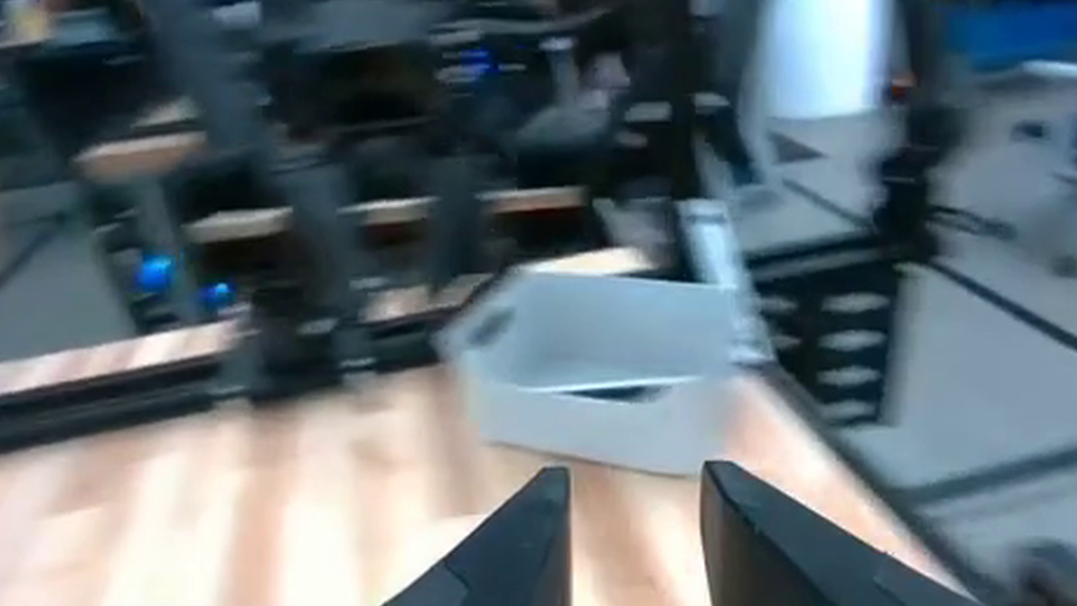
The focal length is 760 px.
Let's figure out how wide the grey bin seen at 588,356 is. 20.4 centimetres.
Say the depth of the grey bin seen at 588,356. 64.3 centimetres.
